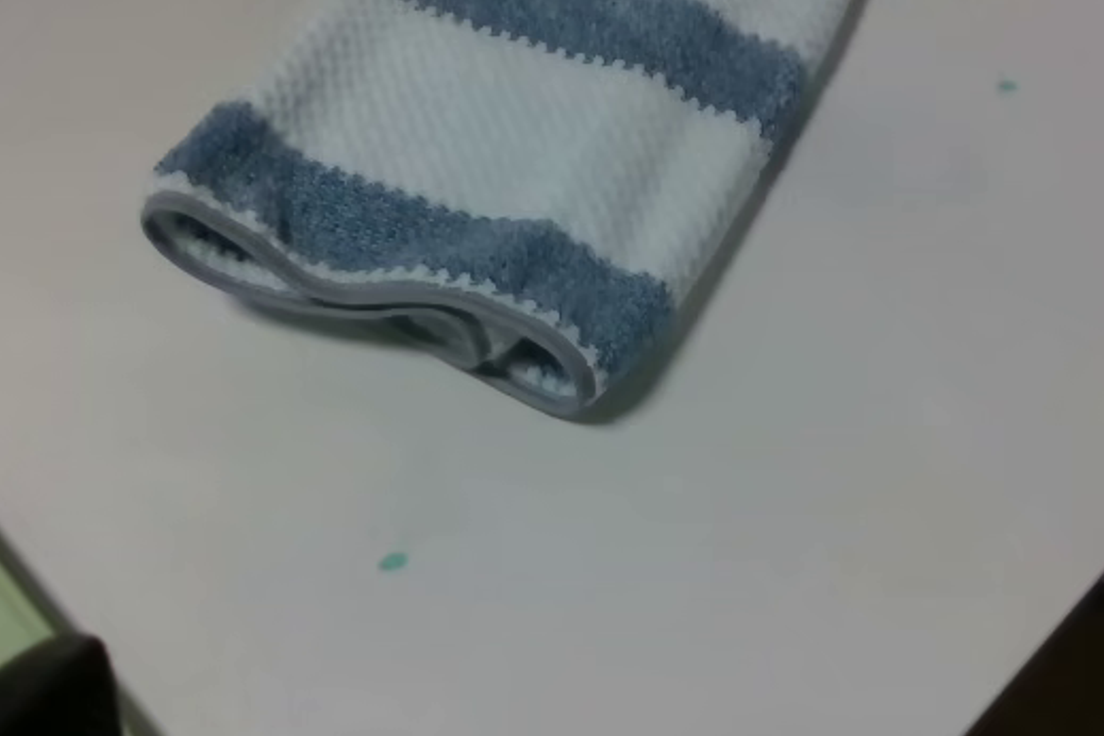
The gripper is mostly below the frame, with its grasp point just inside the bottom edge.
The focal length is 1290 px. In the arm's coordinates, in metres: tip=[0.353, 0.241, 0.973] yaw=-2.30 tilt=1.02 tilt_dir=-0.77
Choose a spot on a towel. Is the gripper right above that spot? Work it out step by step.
Towel: at (498, 152)
Where the gripper would land: below the image
Error right in the image ≈ -0.026 m
Error up in the image ≈ 0.302 m
Image right, in the arm's axes = (cos(yaw), sin(yaw)) = (cos(-2.30), sin(-2.30)) = (-0.666, -0.746)
Image up, in the arm's axes = (-sin(yaw), cos(yaw)) = (0.746, -0.666)
Move = error right * image right + error up * image up = -0.026 * (-0.666, -0.746) + 0.302 * (0.746, -0.666) = (0.243, -0.182) m
New position = tip + move = (0.353, 0.241) + (0.243, -0.182) = (0.596, 0.059) m
Length of the move = sqrt(0.243^2 + (-0.182)^2) = 0.304 m
Lined up (within 0.02 m)? 0.304 >= 0.02, so no
